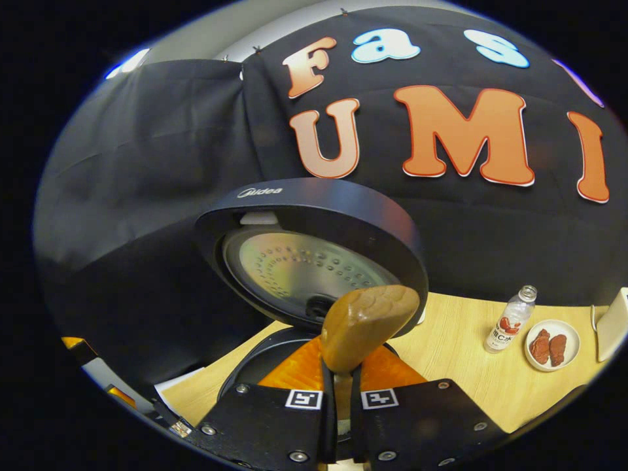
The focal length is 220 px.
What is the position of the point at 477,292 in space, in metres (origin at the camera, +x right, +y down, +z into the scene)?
(0.493, 0.201, 0.476)

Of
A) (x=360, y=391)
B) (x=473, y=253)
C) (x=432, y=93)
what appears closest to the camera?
(x=360, y=391)

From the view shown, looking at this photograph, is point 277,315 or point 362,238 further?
point 277,315

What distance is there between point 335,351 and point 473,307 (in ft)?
1.883

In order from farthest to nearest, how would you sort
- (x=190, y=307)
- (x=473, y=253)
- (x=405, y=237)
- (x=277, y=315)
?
1. (x=190, y=307)
2. (x=473, y=253)
3. (x=277, y=315)
4. (x=405, y=237)

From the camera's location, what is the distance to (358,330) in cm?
7.4

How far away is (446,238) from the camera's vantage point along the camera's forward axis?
50.0 centimetres

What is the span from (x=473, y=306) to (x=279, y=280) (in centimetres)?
55.8

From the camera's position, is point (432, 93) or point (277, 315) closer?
point (277, 315)

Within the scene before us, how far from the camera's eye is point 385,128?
489 mm

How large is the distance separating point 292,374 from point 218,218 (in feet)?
0.385

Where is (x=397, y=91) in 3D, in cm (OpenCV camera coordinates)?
(21.1, -45.7, 41.3)

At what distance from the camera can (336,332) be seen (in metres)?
0.081

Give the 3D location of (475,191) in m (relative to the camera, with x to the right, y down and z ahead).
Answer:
(0.402, -0.132, 0.404)

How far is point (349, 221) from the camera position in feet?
0.323

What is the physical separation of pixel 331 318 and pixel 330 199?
0.217ft

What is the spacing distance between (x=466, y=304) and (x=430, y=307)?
0.115 metres

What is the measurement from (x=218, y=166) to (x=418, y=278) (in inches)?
31.47

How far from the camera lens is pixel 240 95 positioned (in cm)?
70.6

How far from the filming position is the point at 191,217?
74.8cm

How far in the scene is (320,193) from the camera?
0.361 ft

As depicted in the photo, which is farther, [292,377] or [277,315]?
[277,315]

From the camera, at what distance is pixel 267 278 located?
20.5 cm
